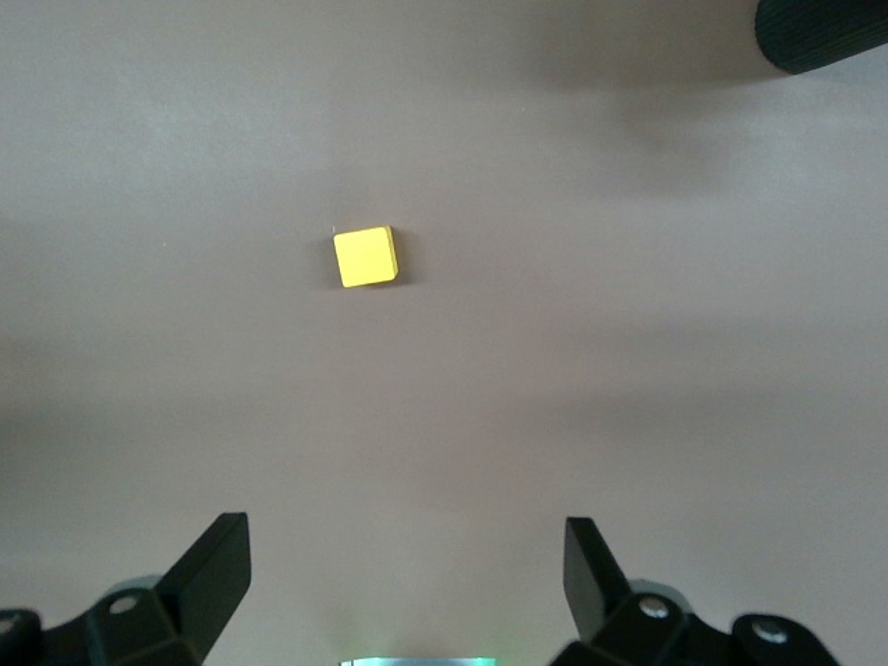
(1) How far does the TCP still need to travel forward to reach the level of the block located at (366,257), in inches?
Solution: 13.4 inches
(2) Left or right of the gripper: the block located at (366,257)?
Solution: Left
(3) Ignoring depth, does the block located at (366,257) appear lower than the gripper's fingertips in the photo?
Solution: No
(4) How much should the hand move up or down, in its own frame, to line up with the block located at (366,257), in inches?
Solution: Up by 3.6 inches
